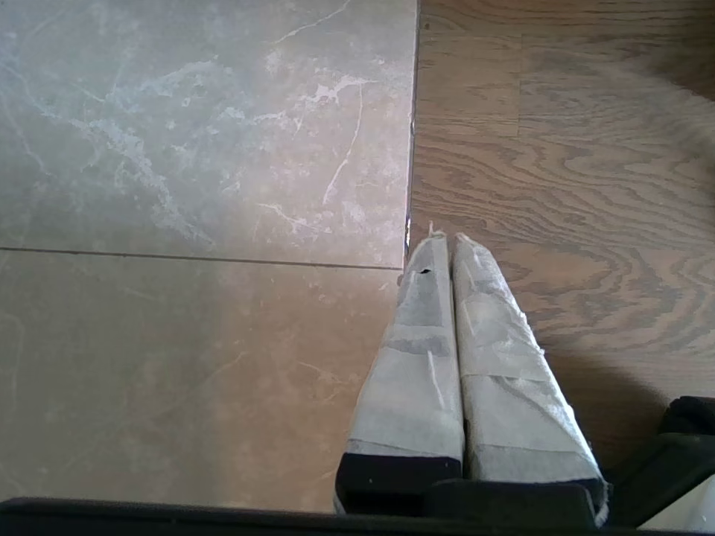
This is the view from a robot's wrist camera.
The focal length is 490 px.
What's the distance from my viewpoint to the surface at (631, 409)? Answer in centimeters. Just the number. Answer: 55.4
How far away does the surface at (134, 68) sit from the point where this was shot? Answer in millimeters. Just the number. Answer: 631
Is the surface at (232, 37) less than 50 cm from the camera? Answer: No.
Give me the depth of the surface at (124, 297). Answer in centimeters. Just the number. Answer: 62.3
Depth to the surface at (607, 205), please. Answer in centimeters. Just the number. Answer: 56.3
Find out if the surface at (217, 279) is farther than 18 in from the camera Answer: Yes.
